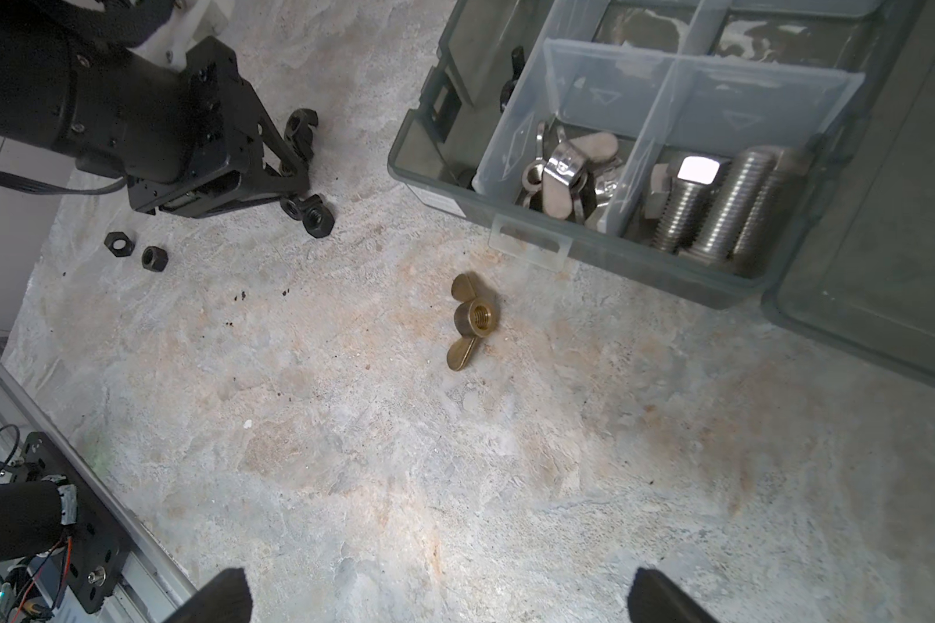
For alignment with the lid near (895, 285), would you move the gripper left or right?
Should be right.
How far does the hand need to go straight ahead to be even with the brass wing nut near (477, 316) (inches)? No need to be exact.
Approximately 7 inches.
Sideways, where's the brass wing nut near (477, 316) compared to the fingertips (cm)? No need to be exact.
3 centimeters right, approximately.
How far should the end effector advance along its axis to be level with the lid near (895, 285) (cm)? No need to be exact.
About 11 centimeters, forward only.
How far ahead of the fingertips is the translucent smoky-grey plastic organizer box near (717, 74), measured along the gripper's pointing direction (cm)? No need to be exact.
The translucent smoky-grey plastic organizer box near (717, 74) is 14 centimeters ahead.
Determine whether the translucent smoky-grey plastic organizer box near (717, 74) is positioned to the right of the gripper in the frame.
Yes
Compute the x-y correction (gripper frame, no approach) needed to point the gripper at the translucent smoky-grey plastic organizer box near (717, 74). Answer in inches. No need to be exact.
In the gripper frame, pointing the fingers straight at the translucent smoky-grey plastic organizer box near (717, 74) calls for a shift of 5 inches right and 5 inches up.
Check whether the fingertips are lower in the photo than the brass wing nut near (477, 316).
Yes.
